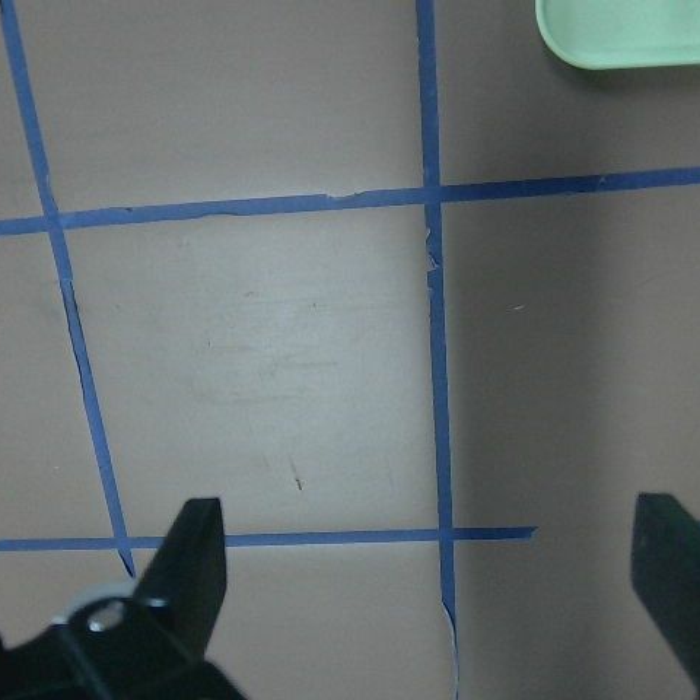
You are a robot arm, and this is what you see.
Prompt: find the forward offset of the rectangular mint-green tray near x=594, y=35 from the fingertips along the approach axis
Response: 25.9 cm

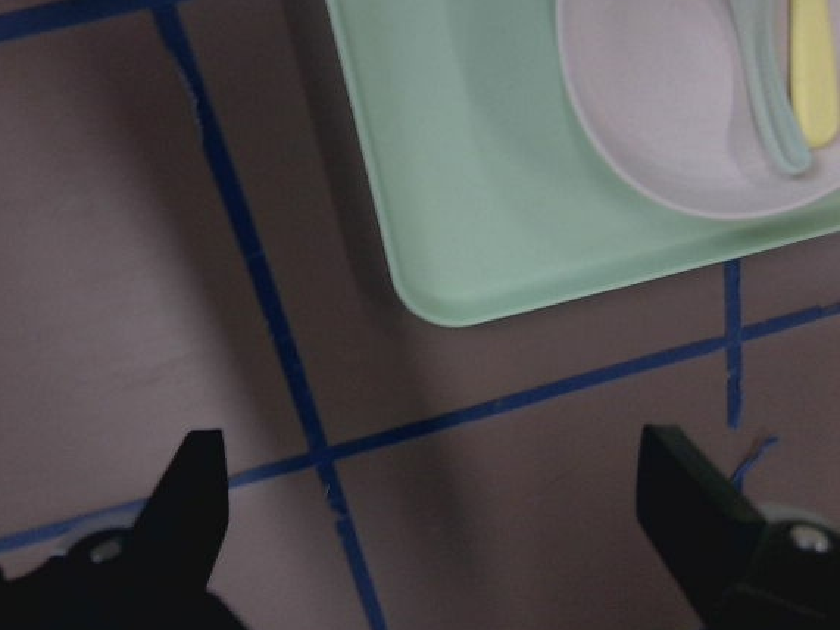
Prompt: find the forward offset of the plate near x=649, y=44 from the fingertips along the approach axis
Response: 18.4 cm

